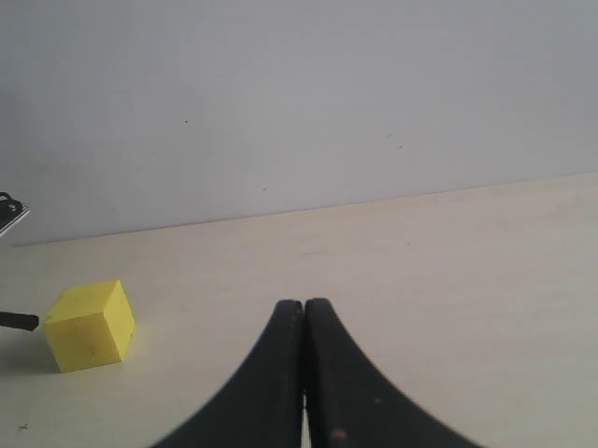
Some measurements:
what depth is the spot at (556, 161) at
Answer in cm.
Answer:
approx. 58.8 centimetres
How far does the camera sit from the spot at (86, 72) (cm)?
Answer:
approx. 53.4 centimetres
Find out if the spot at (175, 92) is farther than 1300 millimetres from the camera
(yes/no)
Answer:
no
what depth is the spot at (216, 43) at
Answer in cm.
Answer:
approx. 51.8 centimetres
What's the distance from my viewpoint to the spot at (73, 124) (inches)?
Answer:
approx. 22.2 inches
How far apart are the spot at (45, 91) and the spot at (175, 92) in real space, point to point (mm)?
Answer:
approx. 151 millimetres
